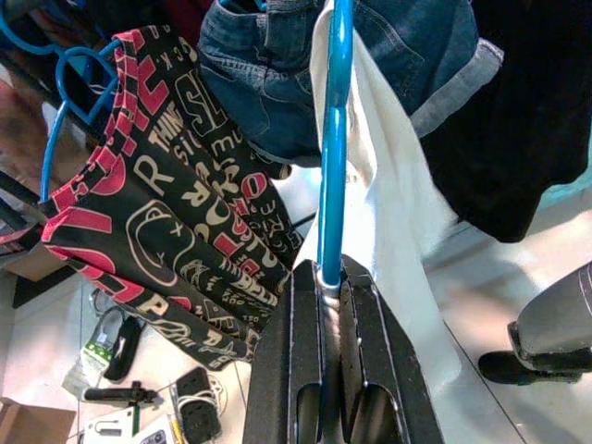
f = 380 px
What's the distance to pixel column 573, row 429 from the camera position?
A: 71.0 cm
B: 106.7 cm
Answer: A
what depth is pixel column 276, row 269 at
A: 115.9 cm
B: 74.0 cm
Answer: B
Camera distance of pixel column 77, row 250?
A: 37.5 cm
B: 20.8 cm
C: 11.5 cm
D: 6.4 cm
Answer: A
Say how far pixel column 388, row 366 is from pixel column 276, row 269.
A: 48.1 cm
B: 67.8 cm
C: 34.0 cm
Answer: B
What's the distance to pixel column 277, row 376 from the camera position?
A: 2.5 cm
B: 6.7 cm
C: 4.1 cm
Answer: B
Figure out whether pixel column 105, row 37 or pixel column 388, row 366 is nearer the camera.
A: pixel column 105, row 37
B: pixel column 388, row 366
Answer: B
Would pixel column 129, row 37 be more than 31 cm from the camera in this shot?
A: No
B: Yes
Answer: B
